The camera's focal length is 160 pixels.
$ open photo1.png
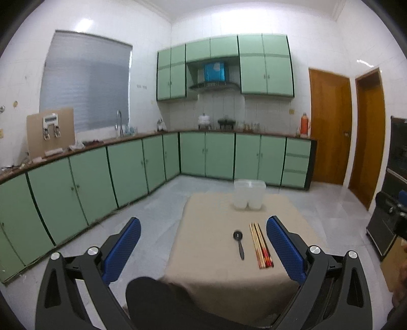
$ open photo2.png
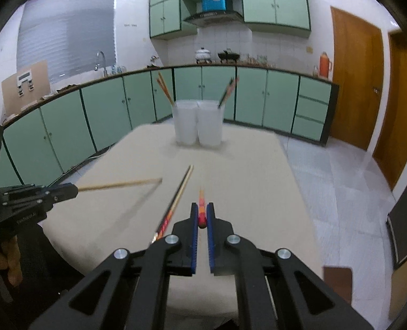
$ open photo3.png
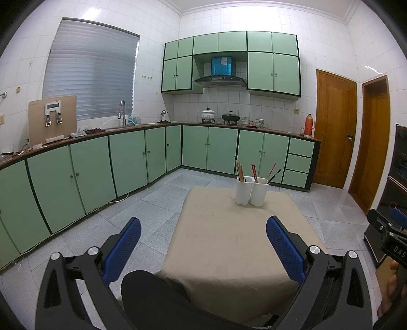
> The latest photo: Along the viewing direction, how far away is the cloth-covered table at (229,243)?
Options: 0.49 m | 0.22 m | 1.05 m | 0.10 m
0.49 m
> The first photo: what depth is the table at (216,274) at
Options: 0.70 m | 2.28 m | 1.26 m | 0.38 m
0.38 m
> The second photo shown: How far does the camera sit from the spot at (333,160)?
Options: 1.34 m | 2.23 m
1.34 m
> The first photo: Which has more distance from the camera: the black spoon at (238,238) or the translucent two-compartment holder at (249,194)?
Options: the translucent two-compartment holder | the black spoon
the translucent two-compartment holder
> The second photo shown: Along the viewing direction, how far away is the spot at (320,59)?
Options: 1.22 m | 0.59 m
1.22 m
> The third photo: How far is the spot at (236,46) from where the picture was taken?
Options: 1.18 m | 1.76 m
1.76 m
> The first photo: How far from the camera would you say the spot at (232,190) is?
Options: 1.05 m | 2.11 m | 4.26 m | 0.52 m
2.11 m
